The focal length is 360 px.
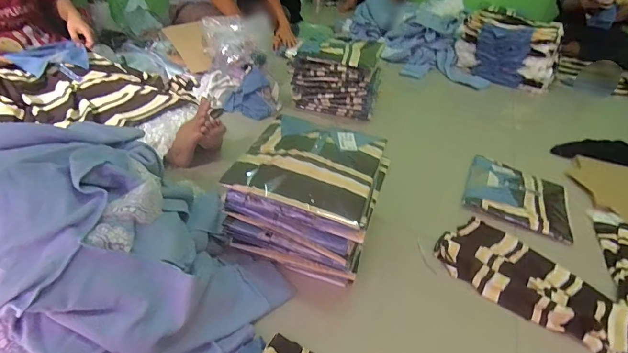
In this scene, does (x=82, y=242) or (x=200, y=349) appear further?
(x=200, y=349)

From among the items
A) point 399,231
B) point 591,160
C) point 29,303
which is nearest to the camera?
point 29,303

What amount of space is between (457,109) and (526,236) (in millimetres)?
677

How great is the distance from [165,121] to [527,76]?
4.879 feet

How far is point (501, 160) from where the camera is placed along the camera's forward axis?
43.53 inches

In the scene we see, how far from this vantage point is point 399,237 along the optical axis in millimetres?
827

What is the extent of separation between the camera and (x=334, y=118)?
51.20 inches

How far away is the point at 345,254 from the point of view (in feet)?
2.15

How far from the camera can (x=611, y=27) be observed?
1.79m

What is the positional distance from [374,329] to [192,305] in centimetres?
33.9

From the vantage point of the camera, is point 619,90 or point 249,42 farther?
point 619,90

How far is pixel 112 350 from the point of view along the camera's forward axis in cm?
48.0

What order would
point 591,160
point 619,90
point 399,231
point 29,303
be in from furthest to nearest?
point 619,90 > point 591,160 > point 399,231 > point 29,303

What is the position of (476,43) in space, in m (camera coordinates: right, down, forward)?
(0.740, -0.605, 1.628)

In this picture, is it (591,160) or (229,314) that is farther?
(591,160)

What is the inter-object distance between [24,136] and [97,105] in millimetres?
501

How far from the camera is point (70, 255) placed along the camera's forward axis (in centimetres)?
48.0

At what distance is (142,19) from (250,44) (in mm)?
596

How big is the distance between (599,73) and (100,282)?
232.5cm

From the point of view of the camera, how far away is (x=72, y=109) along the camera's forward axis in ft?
3.23

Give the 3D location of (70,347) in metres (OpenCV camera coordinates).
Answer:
(-0.314, 0.221, 0.462)

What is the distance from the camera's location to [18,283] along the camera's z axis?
447 mm

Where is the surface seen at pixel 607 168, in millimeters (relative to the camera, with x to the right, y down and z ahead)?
(882, -25, 1079)
